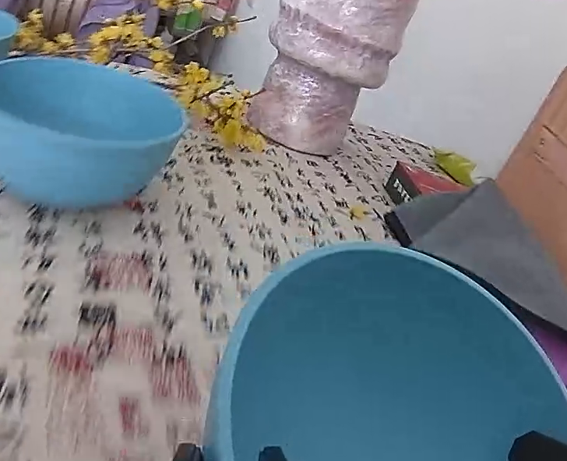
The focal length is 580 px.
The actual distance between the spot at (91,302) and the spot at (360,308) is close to 0.170 meters.
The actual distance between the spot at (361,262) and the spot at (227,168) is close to 0.345 meters.
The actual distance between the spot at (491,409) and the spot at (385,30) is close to 0.450 meters.
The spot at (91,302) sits 0.311 meters from the camera.
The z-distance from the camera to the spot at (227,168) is 0.529 meters.
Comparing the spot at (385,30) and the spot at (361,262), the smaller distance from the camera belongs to the spot at (361,262).
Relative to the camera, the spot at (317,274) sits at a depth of 0.191 meters.
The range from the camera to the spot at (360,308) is 0.208 meters.
